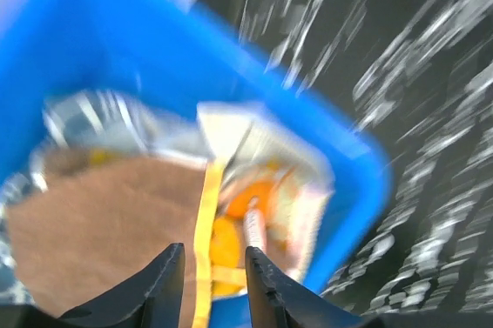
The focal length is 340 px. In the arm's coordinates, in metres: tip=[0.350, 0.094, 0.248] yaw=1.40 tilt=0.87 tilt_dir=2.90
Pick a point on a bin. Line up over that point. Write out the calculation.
Bin: at (151, 50)
Where the gripper would land: (201, 234)
Gap right in the image ≈ -0.044 m
Gap up in the image ≈ 0.156 m
Image right, in the arm's axes = (cos(yaw), sin(yaw)) = (cos(1.40), sin(1.40)) = (0.170, 0.985)
Image up, in the arm's axes = (-sin(yaw), cos(yaw)) = (-0.985, 0.170)
Move = gap right × image right + gap up × image up = -0.044 × (0.170, 0.985) + 0.156 × (-0.985, 0.170) = (-0.161, -0.017) m
Target = tip + move = (0.350, 0.094) + (-0.161, -0.017) = (0.189, 0.077) m
Length of the move = √((-0.161)² + (-0.017)²) = 0.162 m
Already lined up (within 0.02 m)? 0.162 ≥ 0.02, so no
